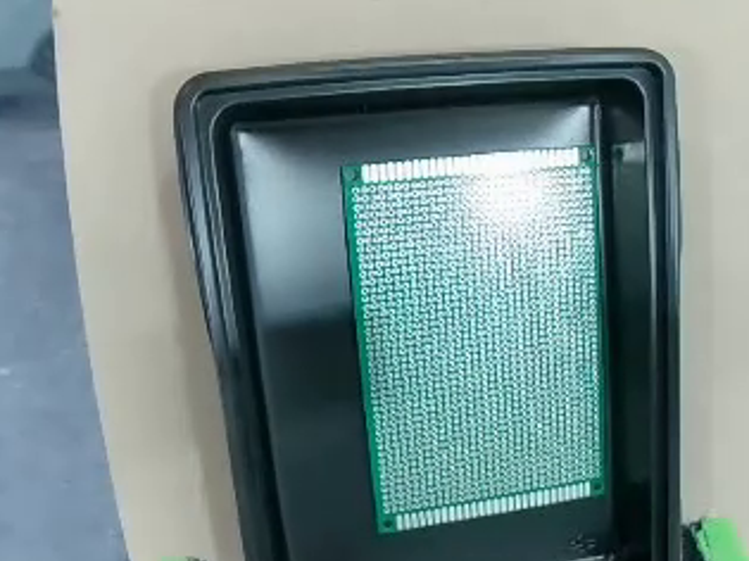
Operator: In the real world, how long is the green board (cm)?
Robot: It measures roughly 11.8 centimeters.
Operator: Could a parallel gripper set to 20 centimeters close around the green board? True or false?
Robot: True.
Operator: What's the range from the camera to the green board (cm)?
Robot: Maybe 27.0 centimeters.
